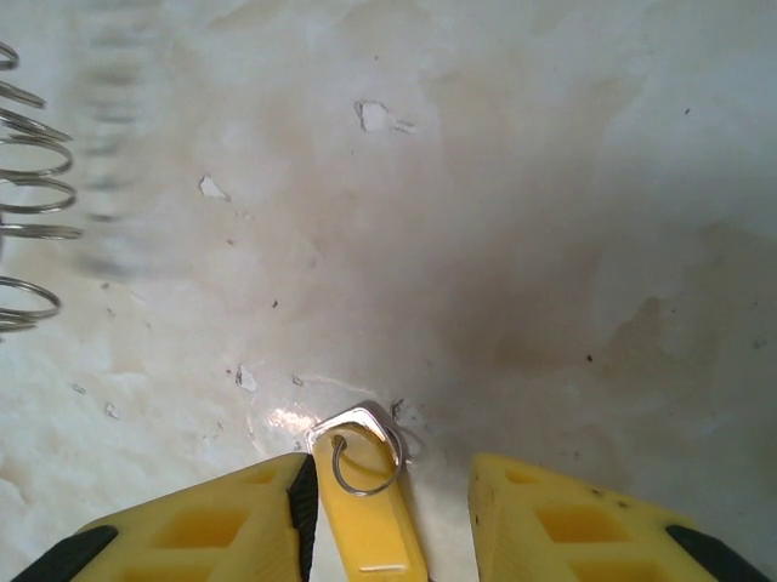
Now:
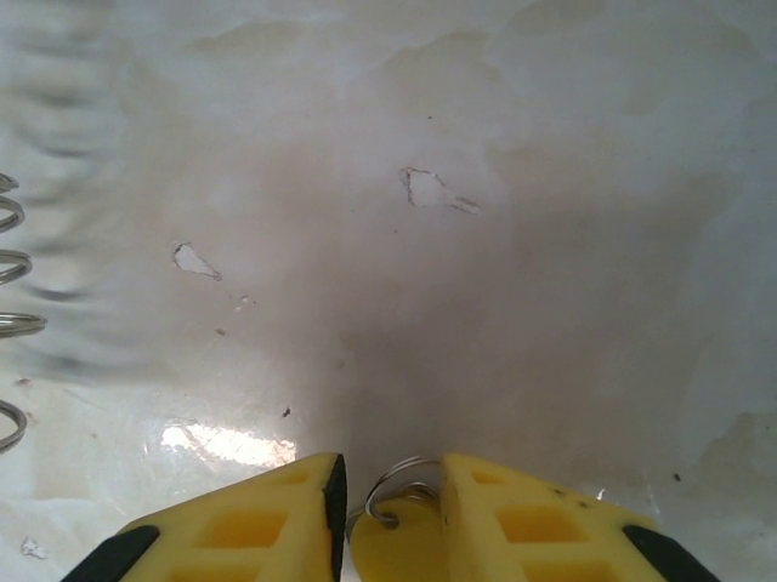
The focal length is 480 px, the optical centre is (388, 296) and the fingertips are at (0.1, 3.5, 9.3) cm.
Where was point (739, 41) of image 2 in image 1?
out of view
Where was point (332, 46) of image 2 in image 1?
[306, 10]
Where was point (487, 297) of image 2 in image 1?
[423, 203]
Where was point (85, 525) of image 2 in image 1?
[142, 394]
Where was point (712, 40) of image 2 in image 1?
out of view
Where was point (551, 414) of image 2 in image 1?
[477, 302]
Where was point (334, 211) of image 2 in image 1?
[308, 140]
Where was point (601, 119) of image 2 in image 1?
[513, 41]
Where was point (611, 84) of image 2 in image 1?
[521, 9]
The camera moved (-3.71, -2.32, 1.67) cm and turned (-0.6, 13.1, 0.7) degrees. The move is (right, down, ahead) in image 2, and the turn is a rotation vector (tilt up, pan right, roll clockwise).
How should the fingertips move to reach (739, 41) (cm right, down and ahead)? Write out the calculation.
Same point in image 1: out of view, so can't triangulate
Estimated depth ≈ 8.4 cm
Right of the camera = (x − centre x) × depth / focal length = (739 − 388) × 8.4 / 480 = 6.1 cm
Down from the camera = (y − centre y) × depth / focal length = (41 − 296) × 8.4 / 480 = -4.5 cm
Offset = (right, down, depth) − fingertips = (6.1, -4.5, 8.4) − (0.1, 3.5, 9.3) = (6.0, -8.0, -0.9) cm
Between the fingers? no
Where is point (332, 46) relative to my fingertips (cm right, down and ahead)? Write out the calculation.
Same point in image 1: (306, 10)
Lens distortion: small
Corrected for the turn = (306, 10) rotated by (0.6, -13.1, -0.7) degrees = (181, -16)
Parallax in x = 181 − 332 = -151 px
Pixels from centre = 181 − 388 = -207 px
Depth = (focal length × move right − pixels from centre × move ahead) / parallax = (480 × (-3.71) − (-207) × 1.67) / (-151) = (-1780.8 − (-345.69)) / (-151) = -1435.11 / (-151) = 9.5 cm
Right of the camera = (x − centre x) × depth / focal length = (332 − 388) × 9.5 / 480 = -1.1 cm
Down from the camera = (y − centre y) × depth / focal length = (46 − 296) × 9.5 / 480 = -4.9 cm
Offset = (right, down, depth) − fingertips = (-1.1, -4.9, 9.5) − (0.1, 3.5, 9.3) = (-1.2, -8.4, 0.2) cm
Between the fingers? no
